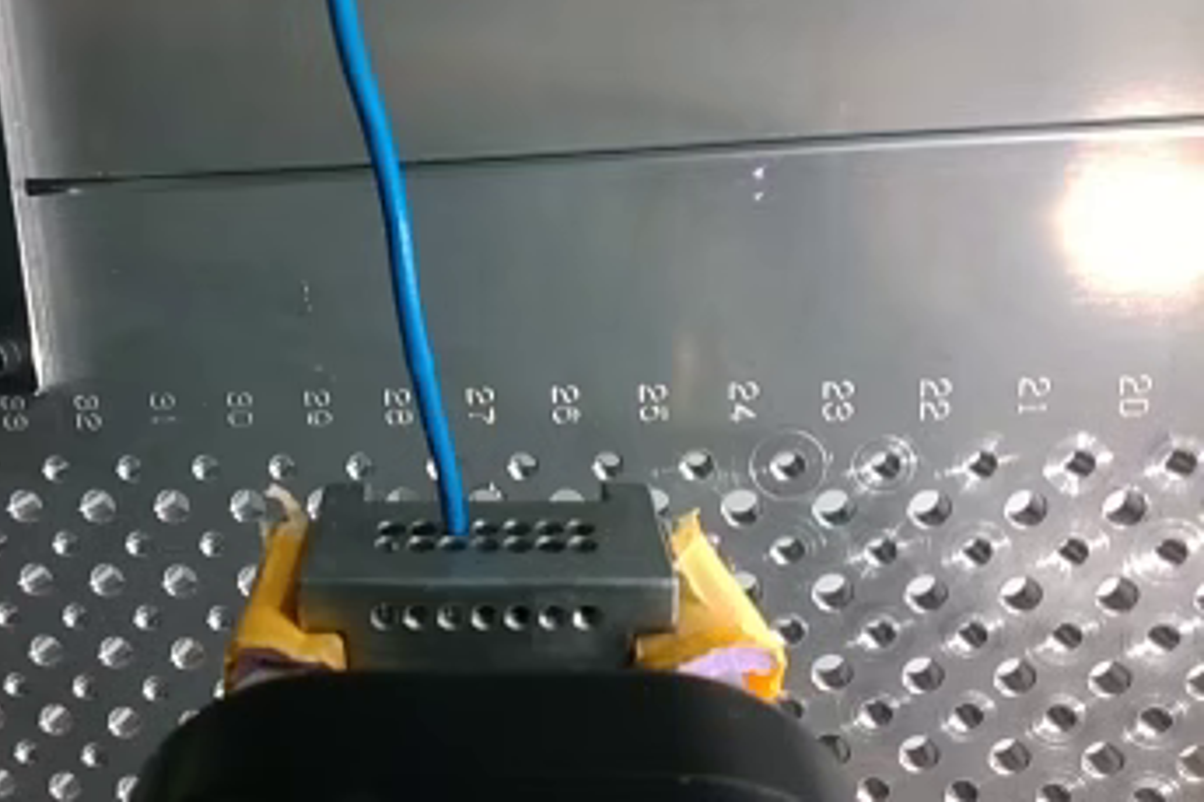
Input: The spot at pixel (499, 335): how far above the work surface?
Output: approximately 0.0cm
